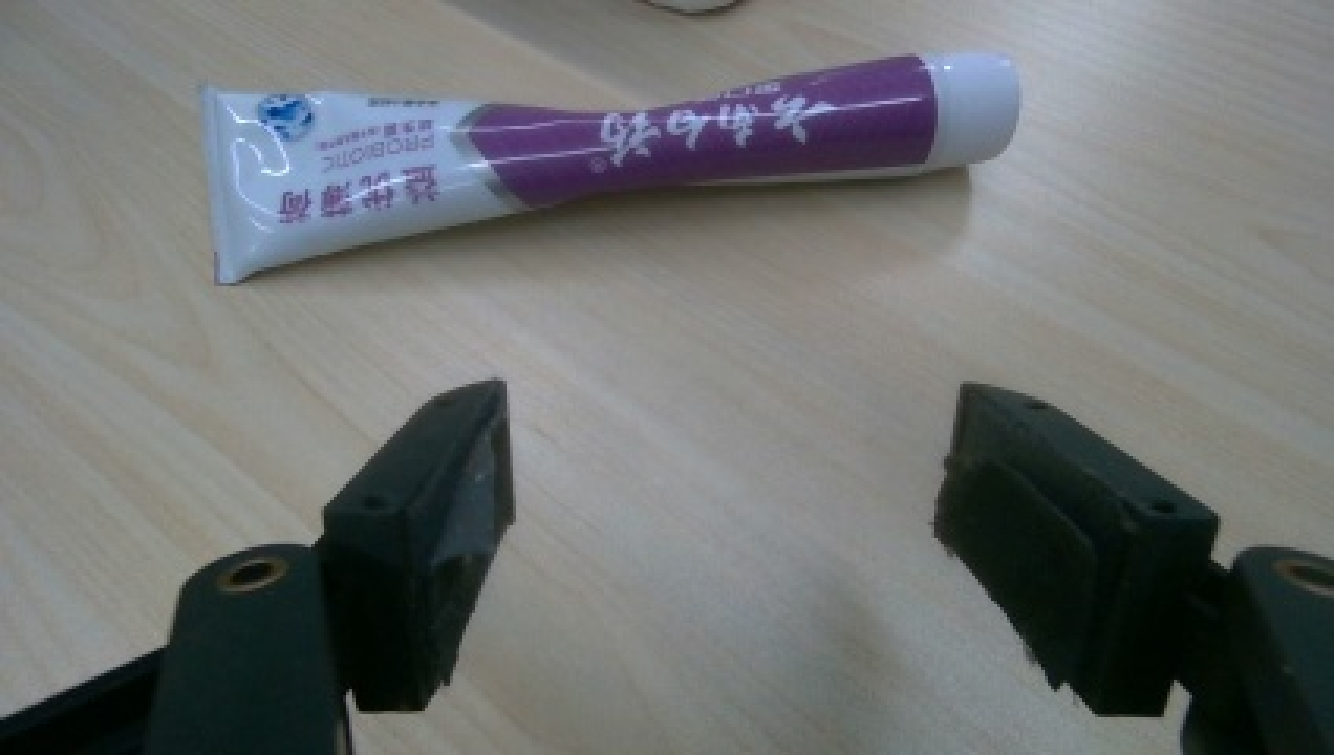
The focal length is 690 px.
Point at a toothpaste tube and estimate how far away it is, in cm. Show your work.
Location: (344, 171)
Endpoints: (213, 186), (1001, 149)
Size in the image = √((1001 − 213)² + (186 − 149)²) = 789 px
Real size ≈ 19.1 cm
Depth = focal length × real size / size in the image = 690 × 19.1 / 789 = 16.7 cm
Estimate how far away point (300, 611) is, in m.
0.057
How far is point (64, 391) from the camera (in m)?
0.148
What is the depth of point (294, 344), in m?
0.156
